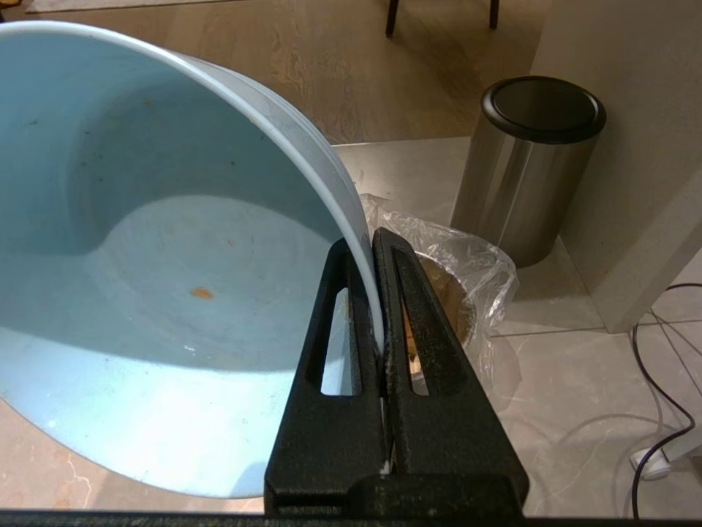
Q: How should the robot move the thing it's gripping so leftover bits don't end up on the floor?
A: Keep it steady and tip it over the bin.
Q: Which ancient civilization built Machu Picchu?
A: The Inca
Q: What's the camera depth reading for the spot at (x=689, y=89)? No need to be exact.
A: approx. 0.66 meters
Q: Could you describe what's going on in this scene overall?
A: A black two-fingered gripper is holding a light blue container by its rim, tilted so its inside is visible with a few small crumbs or specks in it. Below it is an open bin lined with a clear plastic bag, and a metallic cylinder with a black top stands nearby. The floor is pale tile in front and wood further back.
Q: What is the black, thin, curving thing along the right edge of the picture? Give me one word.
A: Cable
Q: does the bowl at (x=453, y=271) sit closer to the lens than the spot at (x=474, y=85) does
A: yes
